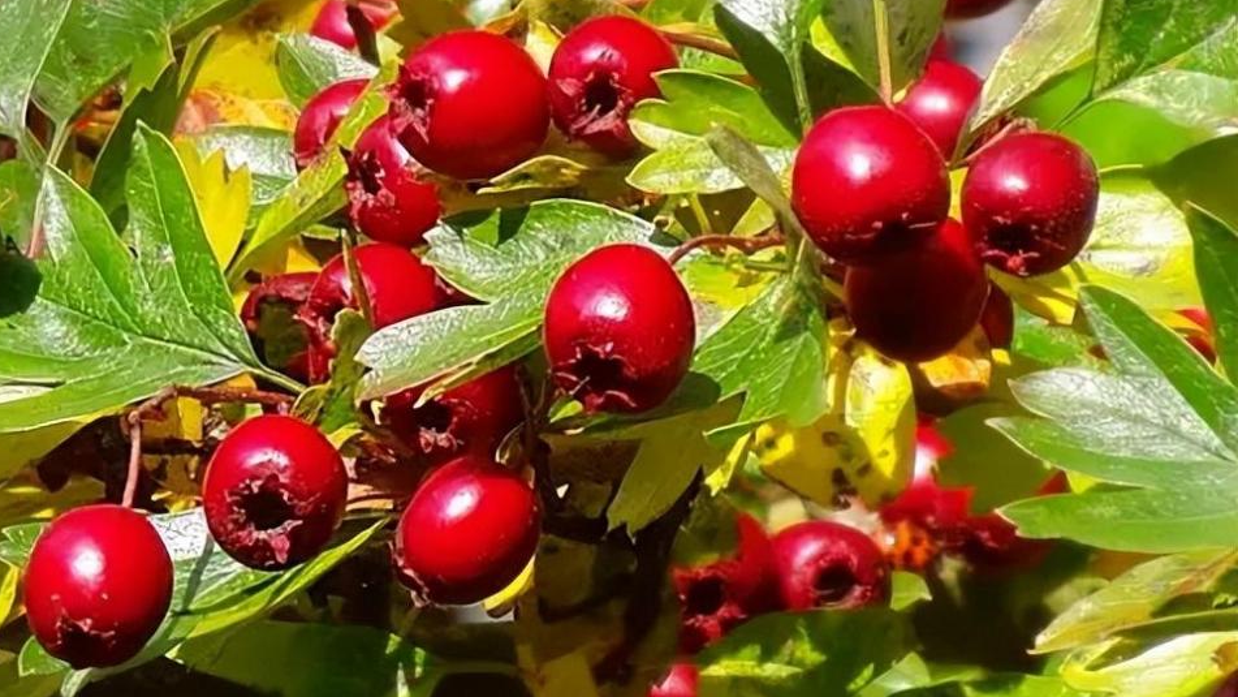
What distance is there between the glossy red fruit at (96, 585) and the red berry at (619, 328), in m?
0.039 m
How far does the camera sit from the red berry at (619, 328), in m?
0.224 m
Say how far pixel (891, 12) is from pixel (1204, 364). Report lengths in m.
0.038 m
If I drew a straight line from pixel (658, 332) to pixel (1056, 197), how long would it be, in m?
0.033 m
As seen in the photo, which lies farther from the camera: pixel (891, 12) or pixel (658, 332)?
pixel (891, 12)
